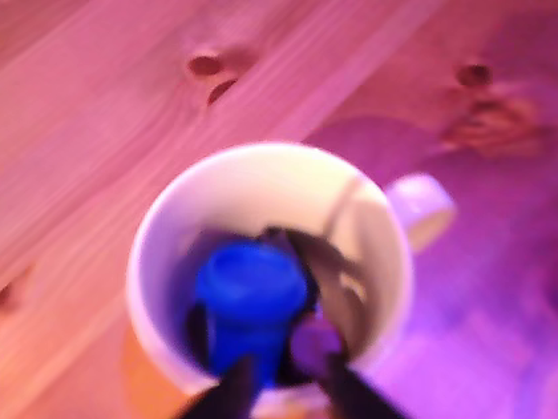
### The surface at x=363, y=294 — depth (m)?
0.205 metres

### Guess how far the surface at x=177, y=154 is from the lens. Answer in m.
0.280 metres

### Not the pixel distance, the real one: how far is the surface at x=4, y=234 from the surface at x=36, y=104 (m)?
0.069 metres

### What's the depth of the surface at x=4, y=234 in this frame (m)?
0.265 metres

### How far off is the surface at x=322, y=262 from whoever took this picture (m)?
0.221 metres

